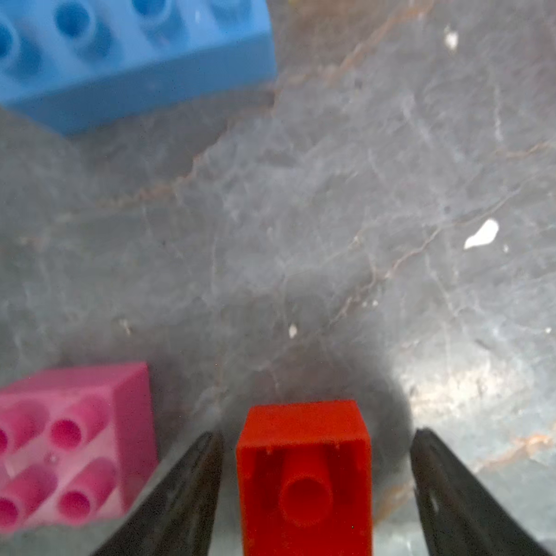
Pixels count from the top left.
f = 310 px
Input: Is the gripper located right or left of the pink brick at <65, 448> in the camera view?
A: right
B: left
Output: A: right
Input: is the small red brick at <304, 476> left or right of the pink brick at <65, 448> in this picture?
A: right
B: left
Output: A: right
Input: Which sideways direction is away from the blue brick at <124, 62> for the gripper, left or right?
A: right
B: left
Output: A: right
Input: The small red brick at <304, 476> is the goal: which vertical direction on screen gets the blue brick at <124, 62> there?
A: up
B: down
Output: B: down
